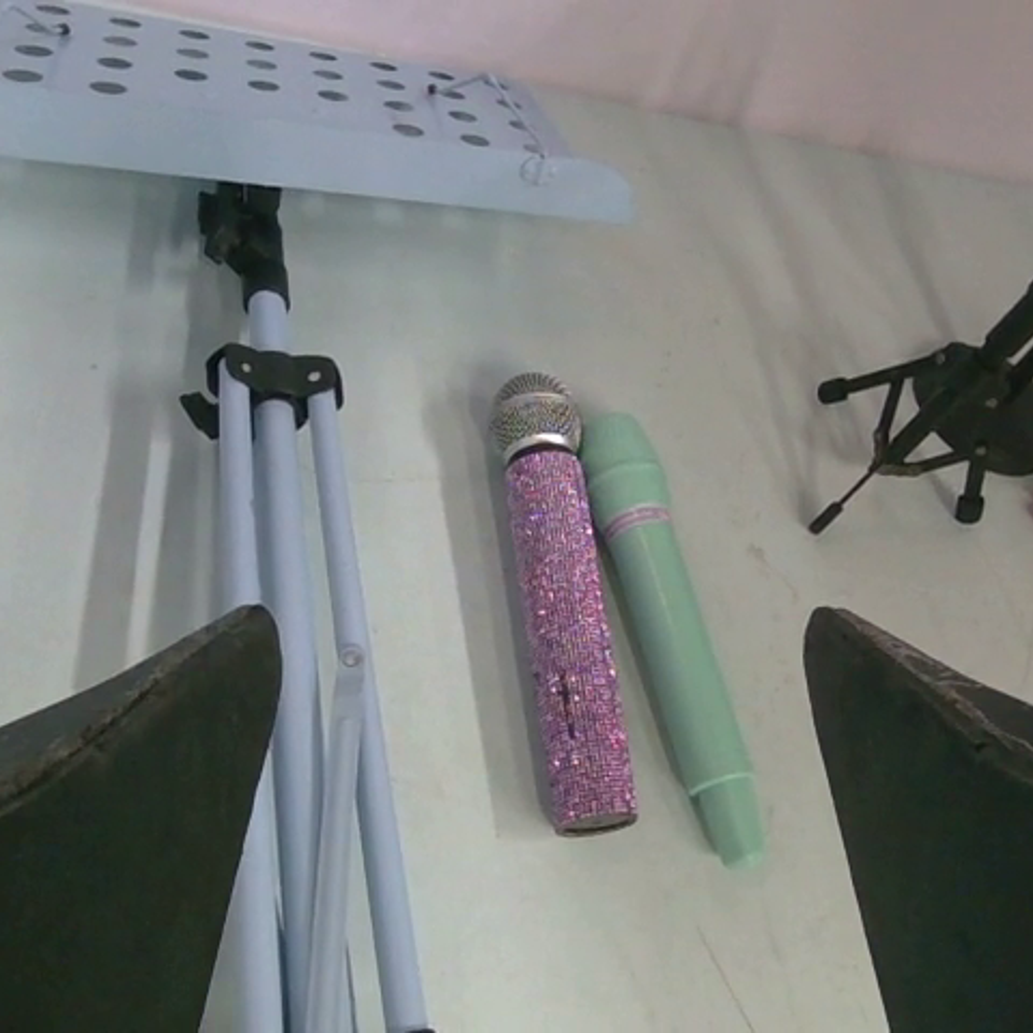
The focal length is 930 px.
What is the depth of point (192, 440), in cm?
46.1
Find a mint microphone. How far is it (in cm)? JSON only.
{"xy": [627, 485], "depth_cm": 47.7}
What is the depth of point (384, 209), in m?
0.599
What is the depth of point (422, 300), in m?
0.563
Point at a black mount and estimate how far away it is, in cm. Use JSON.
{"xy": [982, 403], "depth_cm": 51.8}
